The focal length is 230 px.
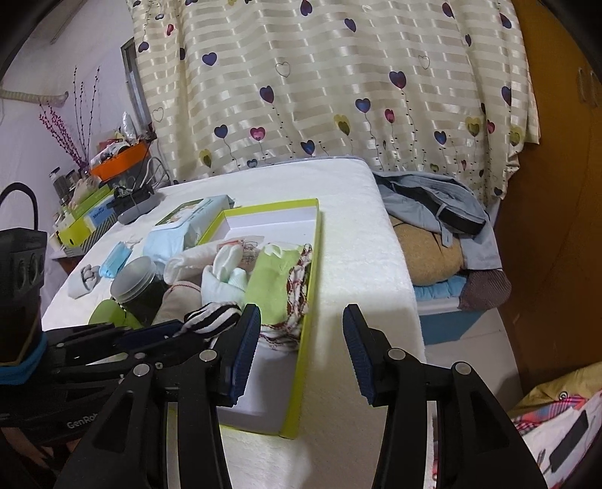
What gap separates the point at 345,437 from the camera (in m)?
0.119

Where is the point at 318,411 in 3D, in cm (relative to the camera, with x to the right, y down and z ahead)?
(1.4, 11.6, 13.9)

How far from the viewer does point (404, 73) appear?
510 mm

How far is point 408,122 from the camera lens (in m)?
0.628

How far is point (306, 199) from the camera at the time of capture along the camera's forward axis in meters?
0.316

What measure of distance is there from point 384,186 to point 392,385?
0.669 m

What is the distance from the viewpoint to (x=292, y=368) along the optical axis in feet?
0.555

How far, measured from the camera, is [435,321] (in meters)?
0.602

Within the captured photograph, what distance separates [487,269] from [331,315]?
55.6 cm

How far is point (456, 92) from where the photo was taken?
477 millimetres

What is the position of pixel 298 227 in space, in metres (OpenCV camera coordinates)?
(-0.001, -0.034, 0.322)

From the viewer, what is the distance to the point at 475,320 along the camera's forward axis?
624 mm

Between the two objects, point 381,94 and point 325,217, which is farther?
point 381,94

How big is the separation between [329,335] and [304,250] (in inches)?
3.46

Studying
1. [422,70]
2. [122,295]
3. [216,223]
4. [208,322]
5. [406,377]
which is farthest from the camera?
[422,70]

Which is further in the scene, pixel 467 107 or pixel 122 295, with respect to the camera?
pixel 467 107

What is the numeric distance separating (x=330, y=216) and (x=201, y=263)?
0.193 metres

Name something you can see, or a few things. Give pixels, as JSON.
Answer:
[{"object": "grey sock", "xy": [85, 280]}]
